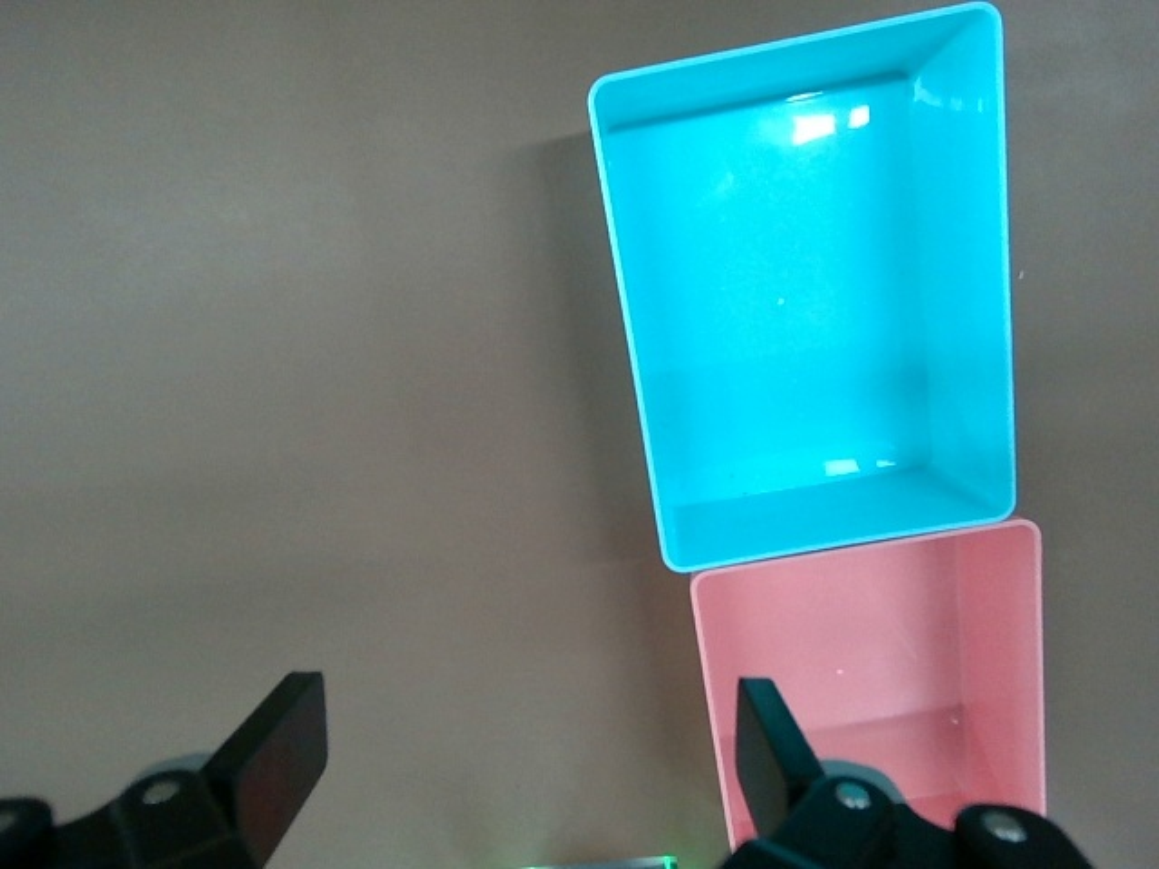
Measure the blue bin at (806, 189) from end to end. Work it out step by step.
Actual size ≈ 31.3 cm
Endpoints: (790, 40), (873, 541)
Apparent size = sqrt((873 - 790)^2 + (541 - 40)^2) = 508 px
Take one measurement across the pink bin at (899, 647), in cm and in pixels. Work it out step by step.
Actual size ≈ 25.9 cm
Endpoints: (709, 709), (1041, 664)
Apparent size = sqrt((1041 - 709)^2 + (709 - 664)^2) = 335 px
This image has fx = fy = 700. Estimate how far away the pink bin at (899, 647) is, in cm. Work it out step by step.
Depth = focal length * actual size / apparent size = 700 * 25.9 / 335 = 54.1 cm
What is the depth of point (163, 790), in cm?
10.6
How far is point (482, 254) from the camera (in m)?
0.527
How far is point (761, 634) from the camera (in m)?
0.599
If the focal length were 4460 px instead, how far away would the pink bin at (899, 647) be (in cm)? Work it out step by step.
Depth = focal length * actual size / apparent size = 4460 * 25.9 / 335 = 344.8 cm
